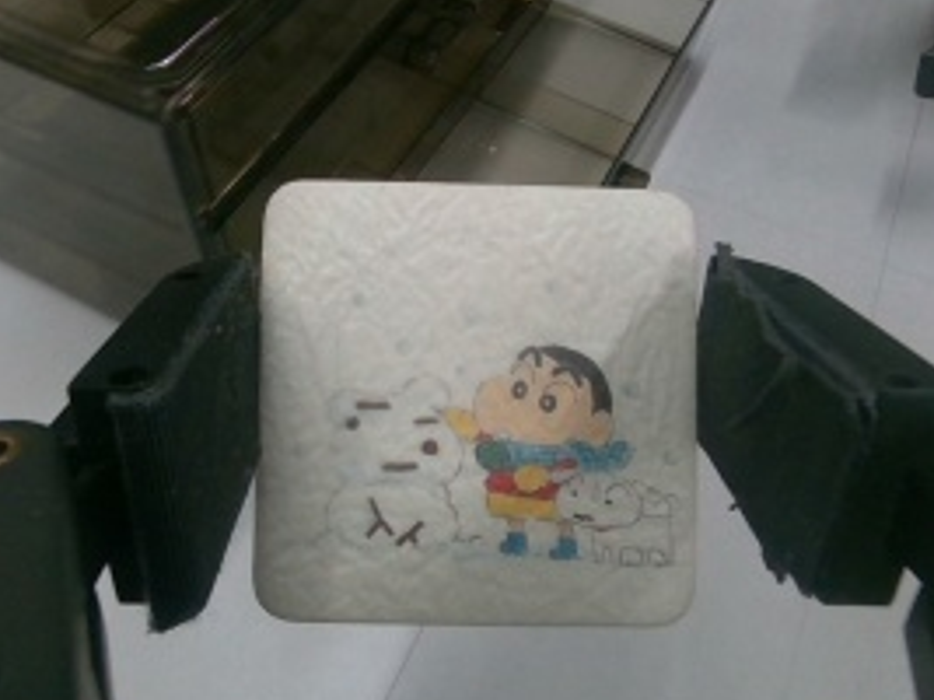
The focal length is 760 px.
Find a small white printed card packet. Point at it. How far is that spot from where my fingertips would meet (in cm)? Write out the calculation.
Where the fingertips would meet: at (460, 349), depth ≈ 10.8 cm
Small white printed card packet: at (473, 477), depth ≈ 9.0 cm
Forward = object depth − fingertip depth = 9.0 − 10.8 = -1.8 cm
Right of the fingertips ≈ 0.1 cm
Down from the fingertips ≈ 1.6 cm
Straight-line distance = √(forward² + right² + down²) = √((-1.8)² + 0.1² + 1.6²) = 2.4 cm
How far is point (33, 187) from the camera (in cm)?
19.5
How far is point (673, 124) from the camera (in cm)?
30.9
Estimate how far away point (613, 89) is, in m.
0.315
